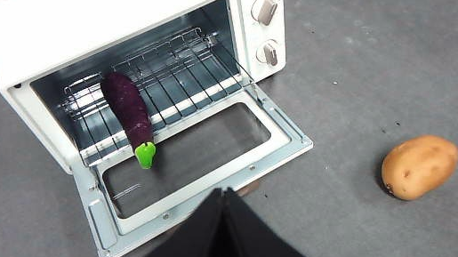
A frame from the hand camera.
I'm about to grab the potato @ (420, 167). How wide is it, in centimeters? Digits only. 6.2
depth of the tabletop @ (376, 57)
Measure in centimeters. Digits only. 65.7
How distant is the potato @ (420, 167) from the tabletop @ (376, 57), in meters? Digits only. 0.253
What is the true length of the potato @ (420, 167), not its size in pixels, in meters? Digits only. 0.094
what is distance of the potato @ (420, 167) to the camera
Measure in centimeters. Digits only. 46.0
